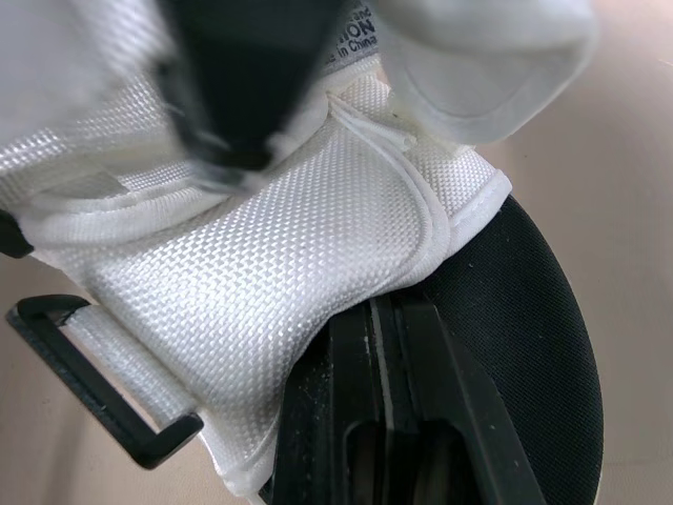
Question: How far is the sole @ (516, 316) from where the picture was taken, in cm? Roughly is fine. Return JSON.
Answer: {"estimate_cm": 10}

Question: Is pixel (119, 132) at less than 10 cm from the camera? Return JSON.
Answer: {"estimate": true}

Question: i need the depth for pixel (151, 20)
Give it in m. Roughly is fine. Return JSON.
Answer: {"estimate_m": 0.06}

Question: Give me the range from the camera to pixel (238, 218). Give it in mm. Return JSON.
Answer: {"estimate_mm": 76}

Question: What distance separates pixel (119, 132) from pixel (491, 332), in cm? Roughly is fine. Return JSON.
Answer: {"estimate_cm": 9}

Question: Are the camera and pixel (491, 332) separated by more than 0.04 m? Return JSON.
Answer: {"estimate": true}

